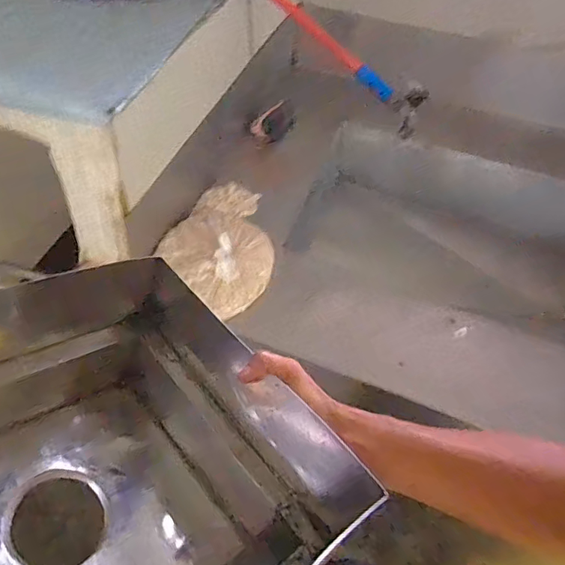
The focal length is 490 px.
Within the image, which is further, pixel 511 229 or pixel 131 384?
pixel 511 229

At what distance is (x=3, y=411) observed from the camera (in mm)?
548

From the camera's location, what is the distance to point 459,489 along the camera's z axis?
468 mm

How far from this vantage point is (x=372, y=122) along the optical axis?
4.237 ft

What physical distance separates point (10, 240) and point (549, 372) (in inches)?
55.98

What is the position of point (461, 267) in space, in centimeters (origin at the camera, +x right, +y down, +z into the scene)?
(47.2, -4.9, 138.5)

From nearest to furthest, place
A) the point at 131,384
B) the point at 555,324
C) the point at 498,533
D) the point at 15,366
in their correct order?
the point at 498,533 → the point at 15,366 → the point at 131,384 → the point at 555,324

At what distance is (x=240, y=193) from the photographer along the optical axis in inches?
40.00

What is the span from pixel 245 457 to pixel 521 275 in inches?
42.09

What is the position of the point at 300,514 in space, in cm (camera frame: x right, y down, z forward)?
(1.3, 22.7, 50.5)

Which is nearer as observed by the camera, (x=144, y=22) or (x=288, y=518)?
(x=288, y=518)

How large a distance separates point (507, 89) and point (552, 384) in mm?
972

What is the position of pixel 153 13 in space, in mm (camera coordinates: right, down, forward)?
(-217, -449, 757)

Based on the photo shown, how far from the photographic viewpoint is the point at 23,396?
563mm

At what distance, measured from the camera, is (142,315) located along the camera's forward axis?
61.2cm

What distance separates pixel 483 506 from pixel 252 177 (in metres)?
0.913

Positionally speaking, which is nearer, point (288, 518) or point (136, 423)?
point (288, 518)

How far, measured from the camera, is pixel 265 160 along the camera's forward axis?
1190mm

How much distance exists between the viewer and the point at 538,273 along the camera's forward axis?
1.369 metres

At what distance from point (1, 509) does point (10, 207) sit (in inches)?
44.51

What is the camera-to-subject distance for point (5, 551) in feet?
1.471

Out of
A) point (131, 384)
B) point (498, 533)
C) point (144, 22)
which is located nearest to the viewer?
point (498, 533)

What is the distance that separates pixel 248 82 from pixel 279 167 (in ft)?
0.702
